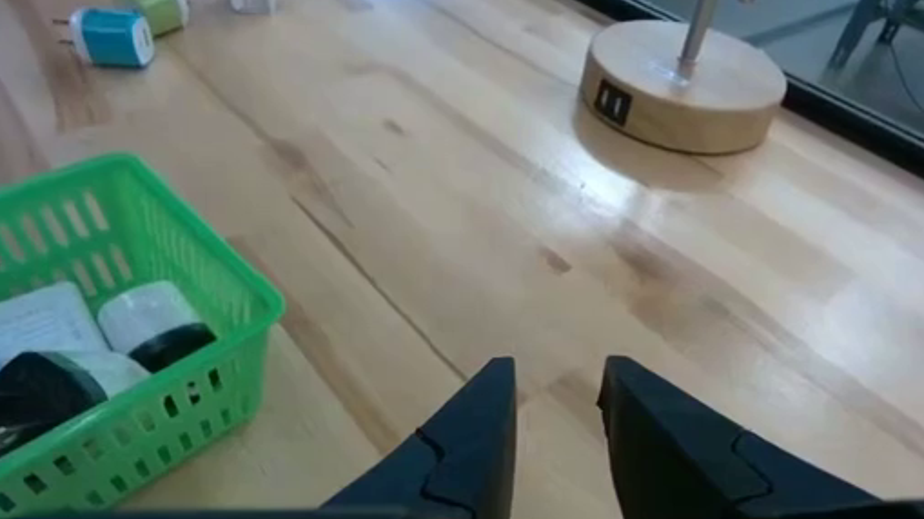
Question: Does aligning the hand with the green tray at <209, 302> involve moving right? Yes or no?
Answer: no

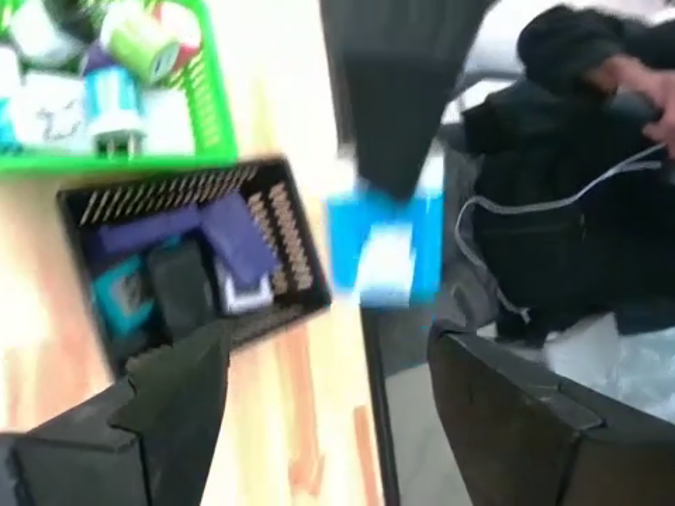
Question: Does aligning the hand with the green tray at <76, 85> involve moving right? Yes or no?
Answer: no

